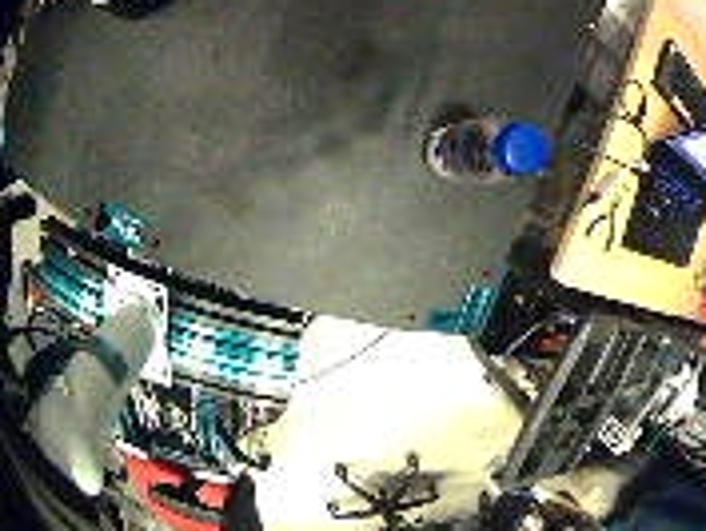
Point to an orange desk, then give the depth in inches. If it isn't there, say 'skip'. <596, 261>, 17.3 inches
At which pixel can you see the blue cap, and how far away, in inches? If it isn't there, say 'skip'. <528, 149>, 7.3 inches
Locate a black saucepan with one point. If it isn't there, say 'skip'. skip
